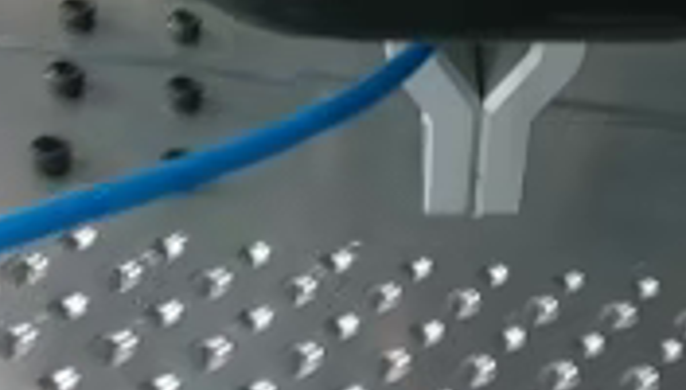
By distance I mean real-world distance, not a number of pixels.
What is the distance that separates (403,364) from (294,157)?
0.069 m

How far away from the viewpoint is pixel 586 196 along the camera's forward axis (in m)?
0.320

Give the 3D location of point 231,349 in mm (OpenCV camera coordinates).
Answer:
(-24, 33, 257)

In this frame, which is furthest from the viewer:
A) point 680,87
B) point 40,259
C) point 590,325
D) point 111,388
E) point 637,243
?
point 680,87

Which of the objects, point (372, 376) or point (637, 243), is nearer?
point (372, 376)

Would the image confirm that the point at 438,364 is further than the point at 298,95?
No

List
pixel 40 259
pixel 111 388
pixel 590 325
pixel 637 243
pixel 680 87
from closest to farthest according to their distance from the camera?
pixel 111 388
pixel 40 259
pixel 590 325
pixel 637 243
pixel 680 87

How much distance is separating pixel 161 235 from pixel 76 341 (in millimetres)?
36

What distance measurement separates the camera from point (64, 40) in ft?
1.060

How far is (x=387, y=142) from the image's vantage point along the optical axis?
320 millimetres

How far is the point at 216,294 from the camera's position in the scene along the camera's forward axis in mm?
268

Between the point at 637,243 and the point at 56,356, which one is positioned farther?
the point at 637,243

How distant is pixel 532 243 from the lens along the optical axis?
302 mm

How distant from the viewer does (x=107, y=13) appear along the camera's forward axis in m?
0.336

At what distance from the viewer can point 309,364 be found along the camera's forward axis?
0.845 feet

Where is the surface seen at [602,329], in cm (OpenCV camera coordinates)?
(6.2, 3.2, 28.5)

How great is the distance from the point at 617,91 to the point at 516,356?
0.121 metres

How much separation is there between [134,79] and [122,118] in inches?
0.65

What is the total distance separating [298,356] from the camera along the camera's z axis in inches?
10.18

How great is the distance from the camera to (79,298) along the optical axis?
260 mm

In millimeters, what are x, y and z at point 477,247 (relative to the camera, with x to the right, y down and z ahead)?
(34, 13, 297)

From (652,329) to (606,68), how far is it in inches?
4.30

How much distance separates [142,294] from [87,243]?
1.9 centimetres
